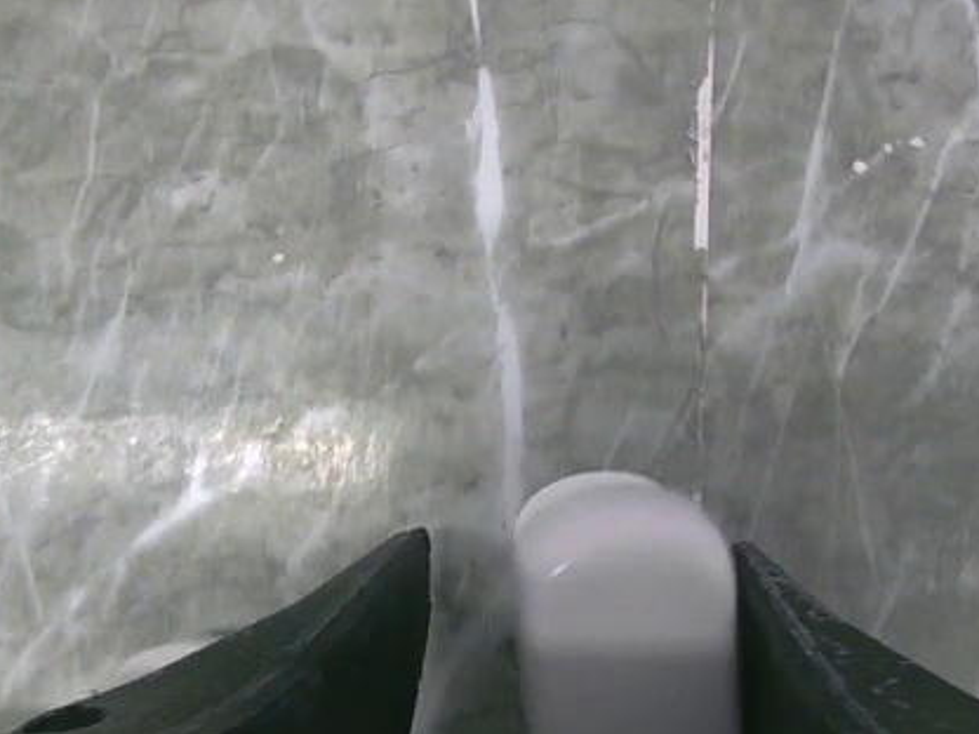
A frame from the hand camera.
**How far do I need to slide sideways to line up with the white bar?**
0.8 cm right

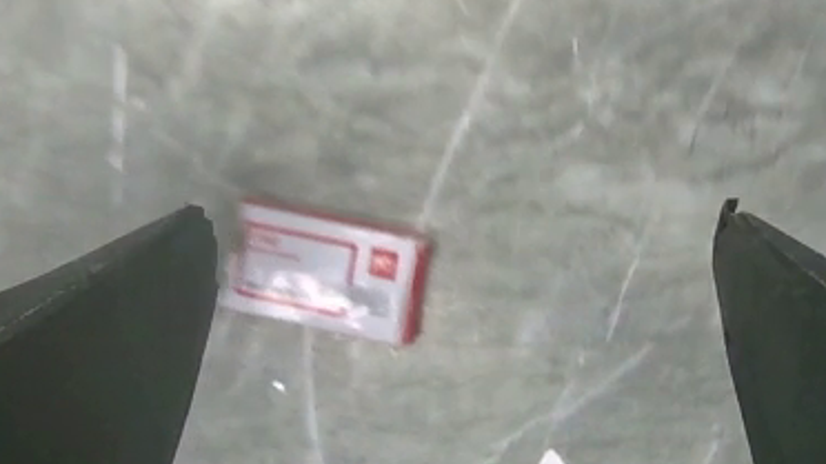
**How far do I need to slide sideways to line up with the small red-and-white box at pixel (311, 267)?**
6.2 cm left

